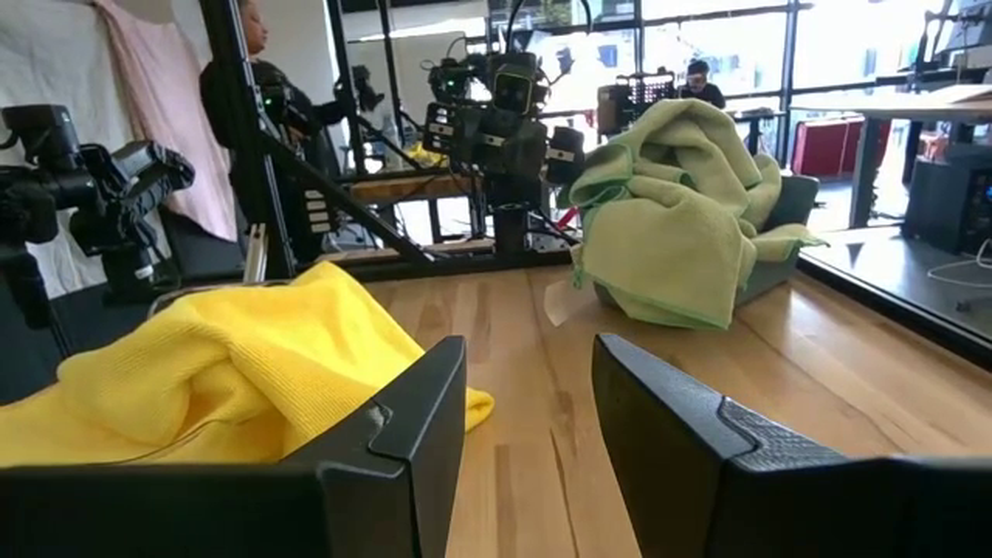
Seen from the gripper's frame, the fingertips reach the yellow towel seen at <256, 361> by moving fourteen centimetres to the left, eight centimetres down and fourteen centimetres forward.
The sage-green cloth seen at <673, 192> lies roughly forty-one centimetres from the fingertips.
